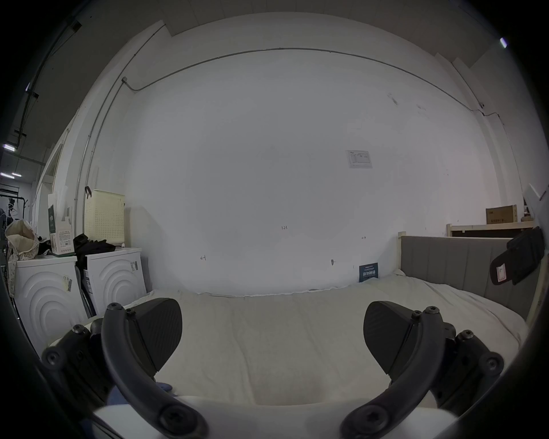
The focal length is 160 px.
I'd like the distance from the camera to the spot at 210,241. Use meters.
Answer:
1.183 meters from the camera.
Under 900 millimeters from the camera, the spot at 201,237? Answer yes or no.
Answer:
no
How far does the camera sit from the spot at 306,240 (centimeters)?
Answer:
The camera is 115.5 centimeters from the spot at 306,240.
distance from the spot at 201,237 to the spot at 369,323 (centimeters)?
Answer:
Best guess: 128.2 centimeters.
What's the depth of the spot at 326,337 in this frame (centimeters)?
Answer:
I'd say 51.0 centimeters.
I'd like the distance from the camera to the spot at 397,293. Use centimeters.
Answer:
I'd estimate 70.4 centimeters.
